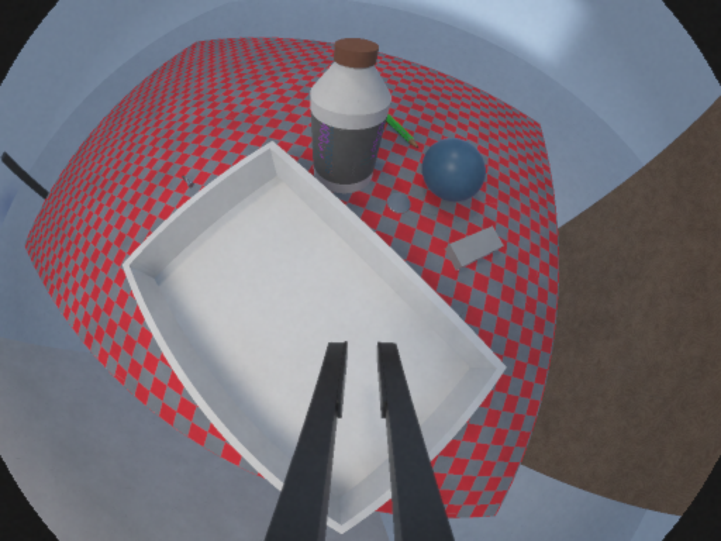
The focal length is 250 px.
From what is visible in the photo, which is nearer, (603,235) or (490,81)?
(603,235)

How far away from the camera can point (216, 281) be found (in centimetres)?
20.0

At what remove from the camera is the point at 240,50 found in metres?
0.344

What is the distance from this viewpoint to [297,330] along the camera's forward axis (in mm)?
196

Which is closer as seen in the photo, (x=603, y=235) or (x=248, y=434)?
(x=248, y=434)

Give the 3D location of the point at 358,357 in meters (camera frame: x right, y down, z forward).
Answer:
(-0.002, 0.070, 0.195)

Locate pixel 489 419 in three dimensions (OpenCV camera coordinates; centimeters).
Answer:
(12.3, 14.2, 18.9)

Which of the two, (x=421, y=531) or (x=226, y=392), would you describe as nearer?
(x=421, y=531)

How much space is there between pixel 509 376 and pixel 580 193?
2132 mm

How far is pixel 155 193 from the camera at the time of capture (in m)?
0.222

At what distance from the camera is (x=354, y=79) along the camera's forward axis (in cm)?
13.5

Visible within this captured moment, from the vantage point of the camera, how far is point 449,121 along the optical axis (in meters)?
0.308

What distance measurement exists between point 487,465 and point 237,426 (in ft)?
0.759

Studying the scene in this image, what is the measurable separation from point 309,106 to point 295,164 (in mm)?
158

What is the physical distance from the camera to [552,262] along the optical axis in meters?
0.253

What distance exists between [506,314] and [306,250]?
20.6 centimetres

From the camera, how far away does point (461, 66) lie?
1.759 m
